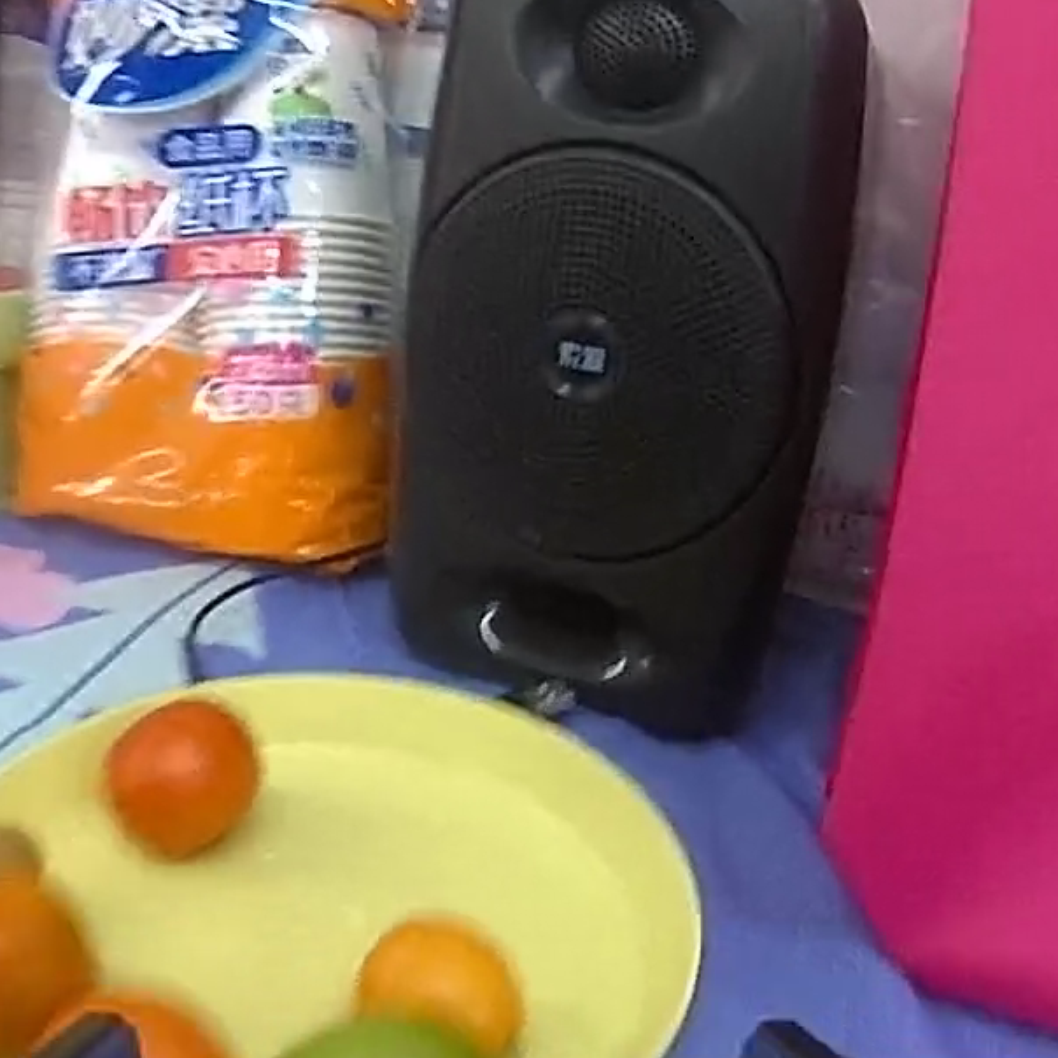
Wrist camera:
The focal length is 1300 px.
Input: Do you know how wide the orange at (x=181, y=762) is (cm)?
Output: about 4.0 cm
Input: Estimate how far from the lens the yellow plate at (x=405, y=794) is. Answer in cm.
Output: about 35.4 cm
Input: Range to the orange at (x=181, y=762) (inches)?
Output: about 12.5 in
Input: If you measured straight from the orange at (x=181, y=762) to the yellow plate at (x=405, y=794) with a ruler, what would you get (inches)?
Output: about 2.6 in
